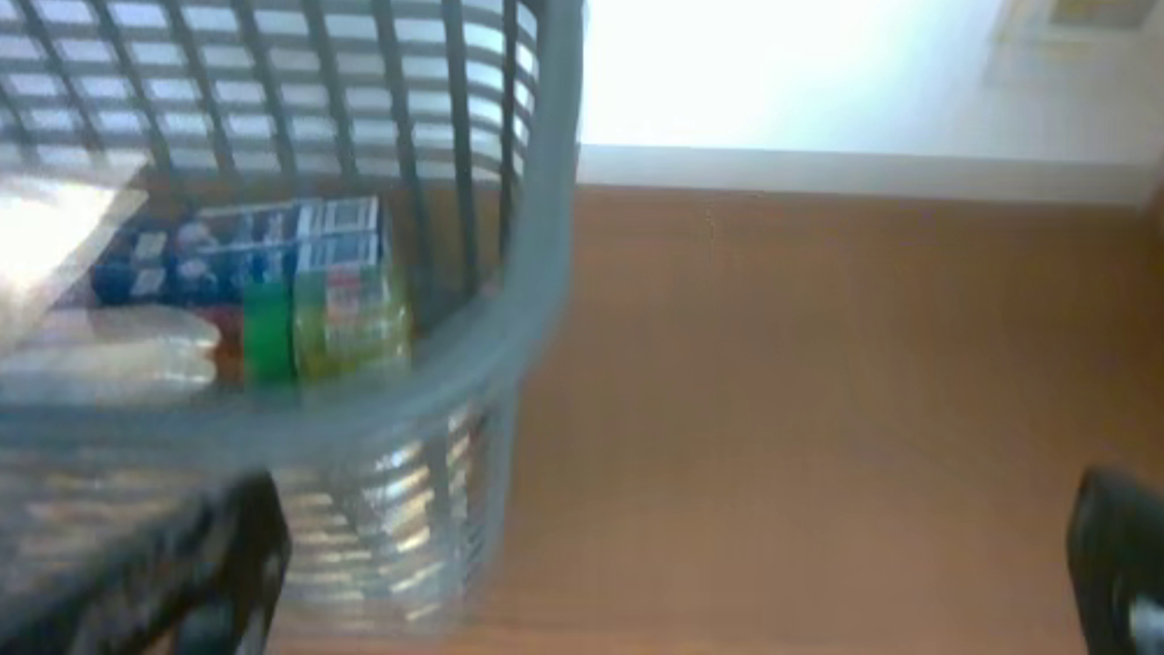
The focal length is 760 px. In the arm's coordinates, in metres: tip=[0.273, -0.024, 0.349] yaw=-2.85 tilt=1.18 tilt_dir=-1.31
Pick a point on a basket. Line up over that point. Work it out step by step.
Basket: pixel (212, 36)
Where the gripper would land: below the picture
Offset right in the picture ≈ -0.247 m
Offset up in the picture ≈ 0.314 m
Picture right, in the arm's axes = (cos(yaw), sin(yaw)) = (cos(-2.85), sin(-2.85)) = (-0.958, -0.287)
Picture up, in the arm's axes = (-sin(yaw), cos(yaw)) = (0.287, -0.958)
Move = offset right × picture right + offset up × picture up = -0.247 × (-0.958, -0.287) + 0.314 × (0.287, -0.958) = (0.327, -0.230) m
New position = tip + move = (0.273, -0.024) + (0.327, -0.230) = (0.600, -0.254) m
Distance to move = √(0.327² + (-0.230)²) = 0.400 m
Already lined up (within 0.02 m)? 0.400 ≥ 0.02, so no
